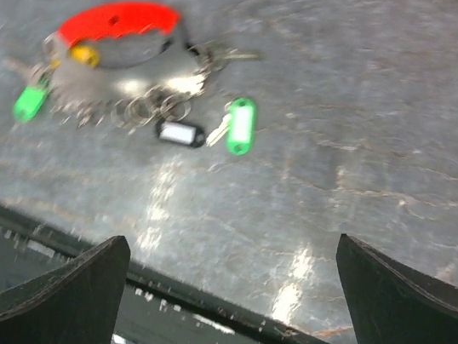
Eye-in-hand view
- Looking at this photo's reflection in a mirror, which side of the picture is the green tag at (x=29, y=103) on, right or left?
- Right.
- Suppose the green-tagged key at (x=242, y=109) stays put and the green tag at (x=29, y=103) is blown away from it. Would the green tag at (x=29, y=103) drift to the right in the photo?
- No.
